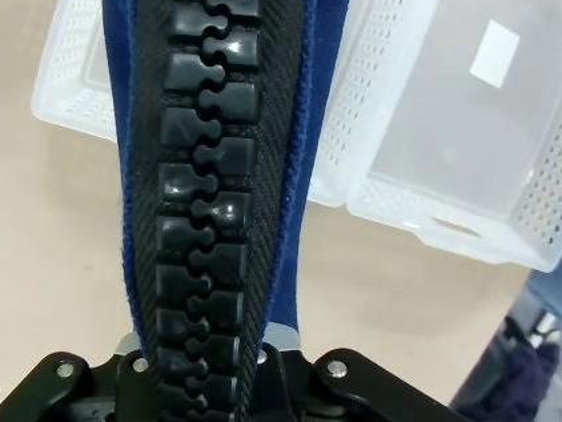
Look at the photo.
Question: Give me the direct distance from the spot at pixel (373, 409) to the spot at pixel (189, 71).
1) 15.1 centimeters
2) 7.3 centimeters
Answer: 2)

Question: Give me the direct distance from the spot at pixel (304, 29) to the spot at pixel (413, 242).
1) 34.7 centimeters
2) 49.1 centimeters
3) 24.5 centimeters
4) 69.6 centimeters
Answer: 1)

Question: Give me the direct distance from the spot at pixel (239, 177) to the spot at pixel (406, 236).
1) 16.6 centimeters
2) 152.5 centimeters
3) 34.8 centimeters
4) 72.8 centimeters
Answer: 3)

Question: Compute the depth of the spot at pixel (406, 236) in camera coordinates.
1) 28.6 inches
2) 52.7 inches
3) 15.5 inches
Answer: 3)

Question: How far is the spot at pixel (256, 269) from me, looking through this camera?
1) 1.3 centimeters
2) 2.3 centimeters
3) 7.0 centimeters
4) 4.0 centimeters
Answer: 3)

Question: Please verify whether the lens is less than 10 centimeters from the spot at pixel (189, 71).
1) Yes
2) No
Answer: 1)

